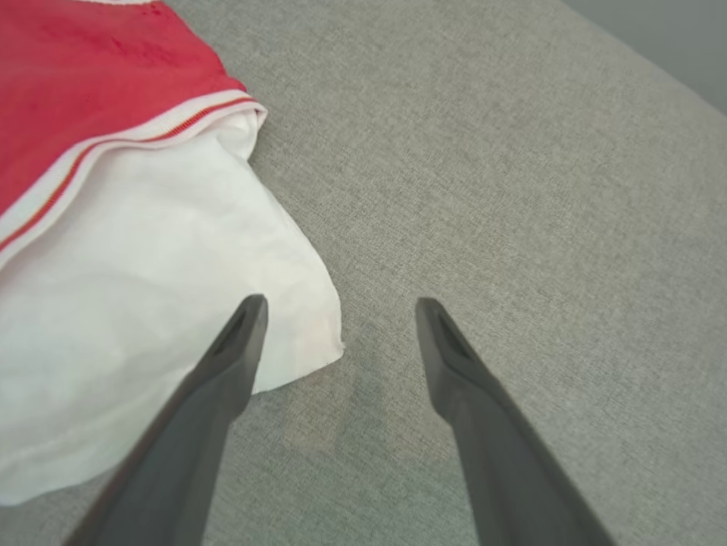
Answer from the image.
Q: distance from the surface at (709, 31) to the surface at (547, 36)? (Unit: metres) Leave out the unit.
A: 0.240
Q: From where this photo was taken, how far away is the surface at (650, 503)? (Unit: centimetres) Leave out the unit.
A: 18.1
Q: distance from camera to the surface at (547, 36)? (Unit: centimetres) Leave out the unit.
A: 22.3
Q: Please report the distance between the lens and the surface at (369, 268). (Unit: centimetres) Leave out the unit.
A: 17.0
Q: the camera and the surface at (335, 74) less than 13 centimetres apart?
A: no
